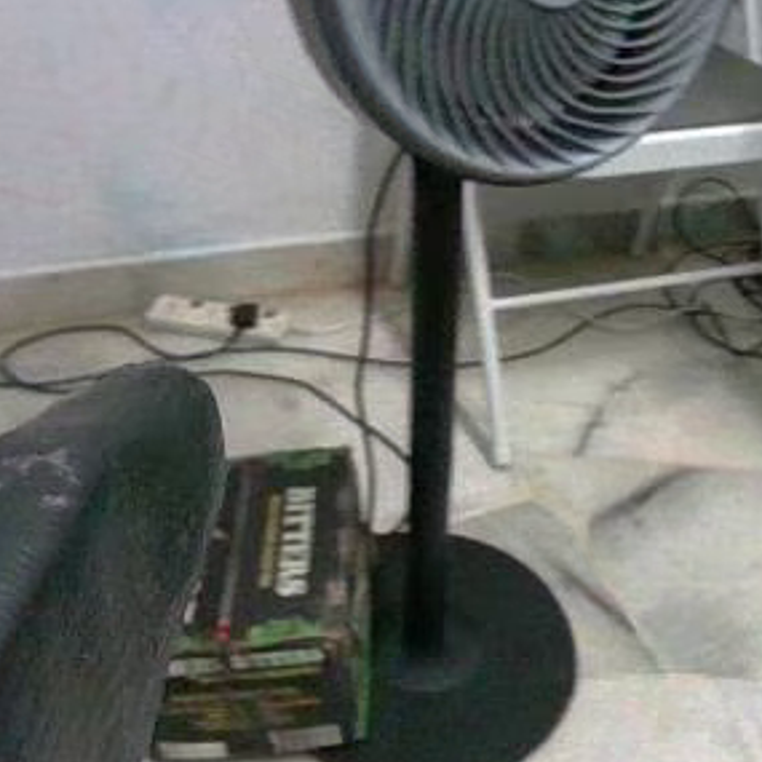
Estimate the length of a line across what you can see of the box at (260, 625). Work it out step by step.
Physical size ≈ 25.5 cm
Opposite edges: (260, 455), (260, 752)
Size in pixels = 752 - 455 = 297 px
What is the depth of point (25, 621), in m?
0.062
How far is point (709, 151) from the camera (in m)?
1.117
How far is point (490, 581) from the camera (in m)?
1.069
